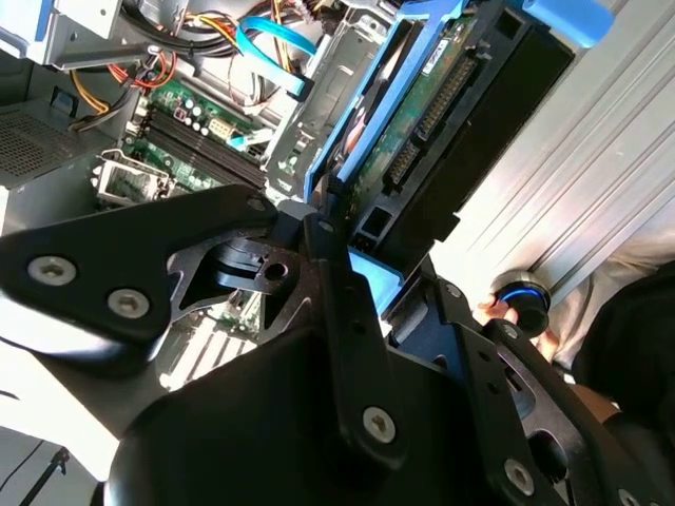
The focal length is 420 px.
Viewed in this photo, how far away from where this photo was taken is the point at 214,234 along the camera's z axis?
0.095 meters

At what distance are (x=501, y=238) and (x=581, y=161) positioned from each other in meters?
0.110

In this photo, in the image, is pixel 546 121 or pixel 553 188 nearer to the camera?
pixel 546 121

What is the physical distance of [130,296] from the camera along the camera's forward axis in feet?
0.230

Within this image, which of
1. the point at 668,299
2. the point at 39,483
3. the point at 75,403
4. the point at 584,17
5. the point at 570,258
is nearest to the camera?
the point at 75,403

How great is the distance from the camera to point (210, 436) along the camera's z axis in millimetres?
59

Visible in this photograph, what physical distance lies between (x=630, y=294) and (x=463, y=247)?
0.346 m

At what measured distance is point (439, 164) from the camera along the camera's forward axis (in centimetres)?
11.5

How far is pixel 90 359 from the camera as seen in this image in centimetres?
6.5

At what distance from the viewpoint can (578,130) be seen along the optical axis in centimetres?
40.1

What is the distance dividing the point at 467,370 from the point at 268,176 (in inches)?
9.14

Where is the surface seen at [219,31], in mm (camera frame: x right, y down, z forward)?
(-91, -173, 325)

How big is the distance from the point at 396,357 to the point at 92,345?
0.059m

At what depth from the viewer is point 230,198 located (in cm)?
10.8

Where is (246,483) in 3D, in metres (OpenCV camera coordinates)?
(-0.012, 0.031, 0.056)

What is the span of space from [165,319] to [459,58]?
0.092 meters

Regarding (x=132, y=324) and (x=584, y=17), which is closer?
(x=132, y=324)

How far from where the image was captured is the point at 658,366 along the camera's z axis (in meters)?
0.620

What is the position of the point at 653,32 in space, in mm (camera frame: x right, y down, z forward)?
(275, -190, 358)

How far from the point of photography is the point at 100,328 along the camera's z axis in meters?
0.063

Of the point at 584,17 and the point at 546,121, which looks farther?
the point at 546,121

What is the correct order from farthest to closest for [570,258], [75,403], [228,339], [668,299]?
[668,299]
[228,339]
[570,258]
[75,403]

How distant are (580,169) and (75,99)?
1.712 ft
